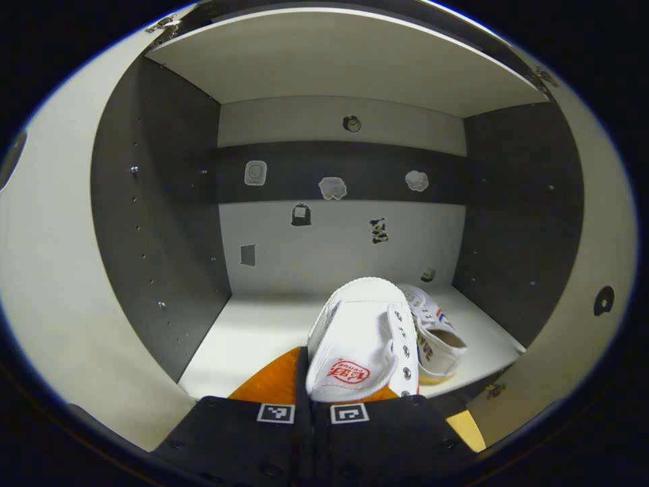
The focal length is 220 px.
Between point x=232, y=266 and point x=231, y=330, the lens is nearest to point x=231, y=330.
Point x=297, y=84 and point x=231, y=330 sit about 47 cm from each other.
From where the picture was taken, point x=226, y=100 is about 28 cm away.
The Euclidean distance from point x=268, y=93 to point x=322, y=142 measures 15 cm.
